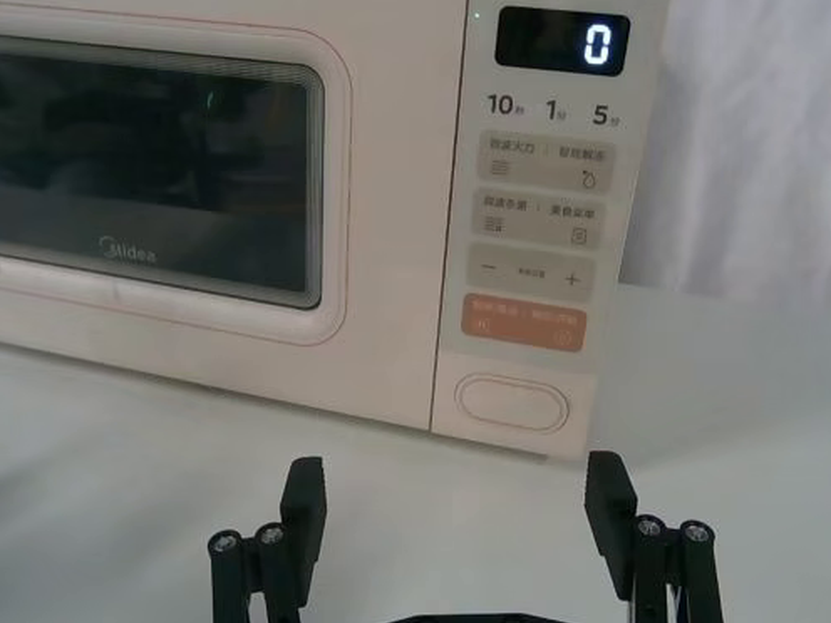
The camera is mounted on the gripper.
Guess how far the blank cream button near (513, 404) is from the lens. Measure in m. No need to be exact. 0.34 metres
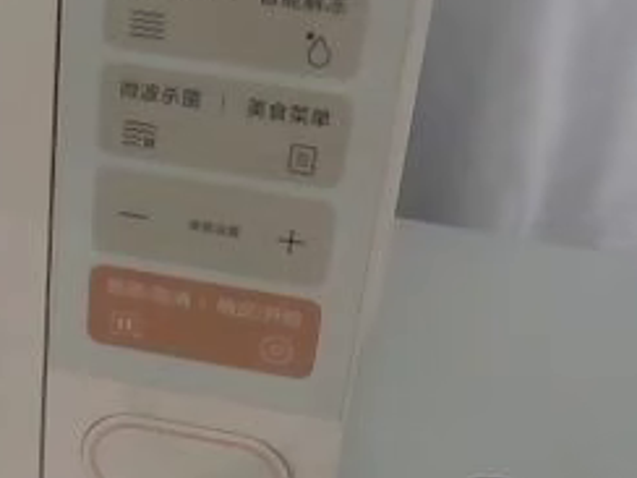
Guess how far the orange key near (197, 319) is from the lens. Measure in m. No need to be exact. 0.26 metres
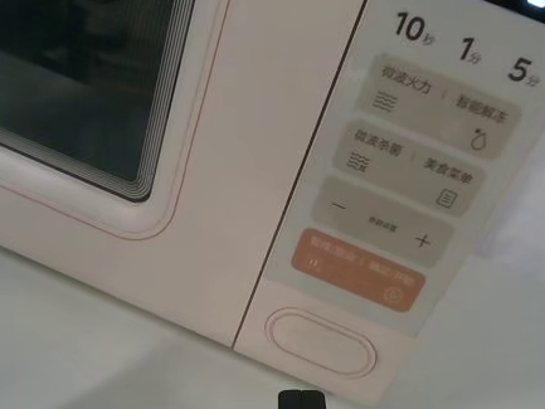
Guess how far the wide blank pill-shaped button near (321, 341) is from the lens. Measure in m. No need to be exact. 0.25 metres
